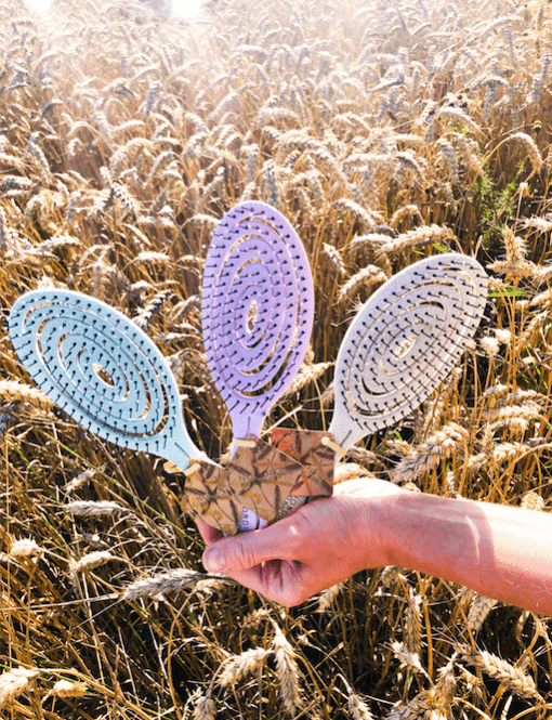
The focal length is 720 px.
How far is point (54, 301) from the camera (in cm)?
42.8
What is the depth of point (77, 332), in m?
0.44
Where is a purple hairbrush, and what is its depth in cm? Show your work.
Location: (257, 315)
Edge pixels: (244, 529), (260, 205)
Apparent size = √((260 - 244)² + (529 - 205)²) = 324 px
True size ≈ 20.5 cm
Distance = focal length · true size / apparent size = 720 · 20.5 / 324 = 45.6 cm
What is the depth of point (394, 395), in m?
0.46
